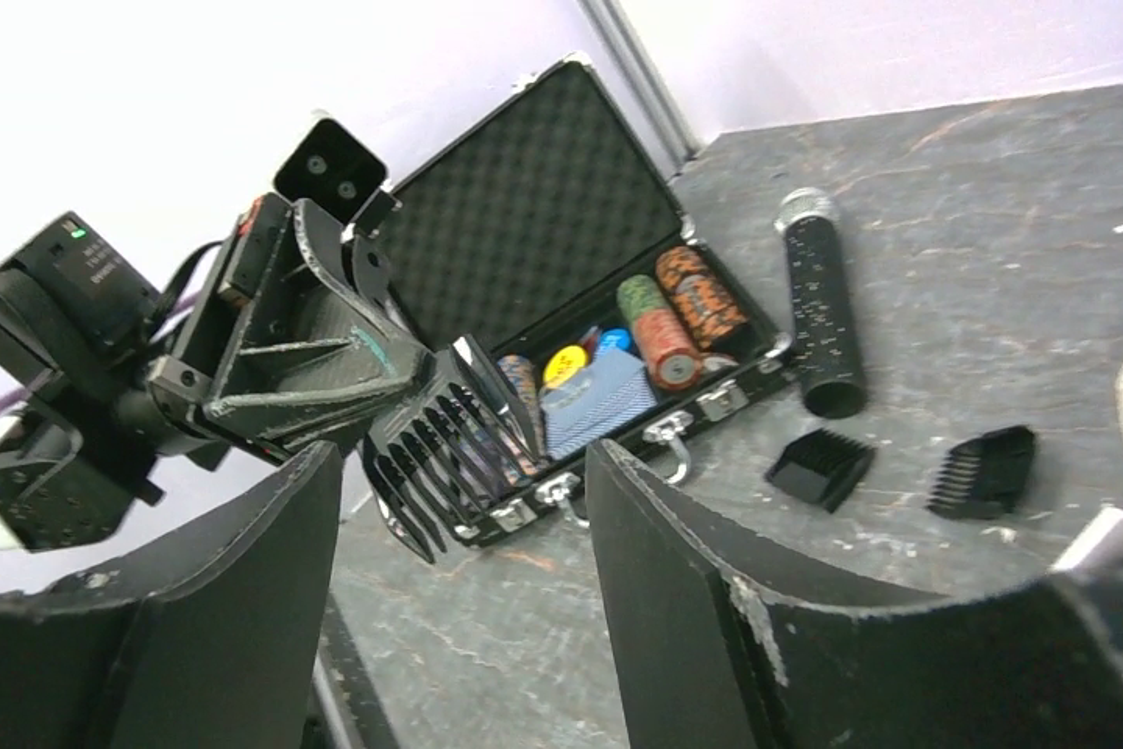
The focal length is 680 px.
Query: Distance between the microphone at pixel 833,381 and the square-set comb at pixel 980,487 please
Use cm. Digits only.
Result: 10
Query: What's the minimum gripper opening that fits around the square-set comb at pixel 980,487 (cm)? Digits only.
Result: 4
Query: What's the z-distance of the microphone at pixel 833,381 from the camera (cm)? Digits only.
Result: 42
Query: What is the depth value of the square-set comb at pixel 980,487 (cm)? Digits only.
Result: 34
